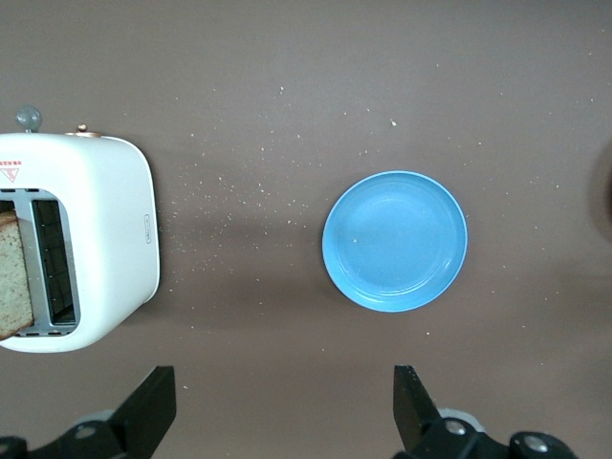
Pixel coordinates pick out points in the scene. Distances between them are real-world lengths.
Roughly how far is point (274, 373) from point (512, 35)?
22.57 inches

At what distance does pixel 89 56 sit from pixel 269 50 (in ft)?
0.753

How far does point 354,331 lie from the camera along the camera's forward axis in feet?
1.818

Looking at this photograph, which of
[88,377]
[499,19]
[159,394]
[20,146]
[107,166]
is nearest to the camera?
[159,394]

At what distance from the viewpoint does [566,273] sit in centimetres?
54.3

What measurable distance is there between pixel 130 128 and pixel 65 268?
0.202m

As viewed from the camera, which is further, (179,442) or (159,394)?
(179,442)

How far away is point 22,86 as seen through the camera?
0.474 metres

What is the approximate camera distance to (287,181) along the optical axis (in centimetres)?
50.7

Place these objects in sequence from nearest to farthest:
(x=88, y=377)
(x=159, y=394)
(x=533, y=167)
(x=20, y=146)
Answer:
1. (x=159, y=394)
2. (x=20, y=146)
3. (x=533, y=167)
4. (x=88, y=377)

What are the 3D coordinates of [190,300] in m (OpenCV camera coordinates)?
(-0.173, 0.098, 0.538)

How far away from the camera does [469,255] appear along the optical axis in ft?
1.753

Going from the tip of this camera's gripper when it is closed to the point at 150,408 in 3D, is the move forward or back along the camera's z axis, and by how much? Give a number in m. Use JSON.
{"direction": "back", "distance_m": 0.038}

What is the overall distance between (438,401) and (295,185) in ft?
1.328

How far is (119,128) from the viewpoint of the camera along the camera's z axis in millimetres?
487

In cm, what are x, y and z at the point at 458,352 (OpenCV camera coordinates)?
(22.9, 18.3, 56.5)

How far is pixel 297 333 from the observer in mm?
553

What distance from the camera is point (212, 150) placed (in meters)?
0.496

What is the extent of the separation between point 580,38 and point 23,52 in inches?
28.13

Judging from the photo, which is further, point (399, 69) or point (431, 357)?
point (431, 357)

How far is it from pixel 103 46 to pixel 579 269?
72.5cm

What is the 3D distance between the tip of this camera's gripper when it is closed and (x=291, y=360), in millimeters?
418

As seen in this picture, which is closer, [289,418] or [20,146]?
[20,146]

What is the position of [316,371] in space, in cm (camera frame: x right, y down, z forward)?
(1.0, 21.2, 56.6)

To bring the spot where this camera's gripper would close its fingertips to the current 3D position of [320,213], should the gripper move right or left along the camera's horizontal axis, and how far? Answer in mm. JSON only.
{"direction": "right", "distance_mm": 26}

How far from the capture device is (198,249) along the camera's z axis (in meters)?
0.523

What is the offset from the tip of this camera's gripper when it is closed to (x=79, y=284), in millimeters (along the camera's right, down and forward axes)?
(-215, -12, 196)
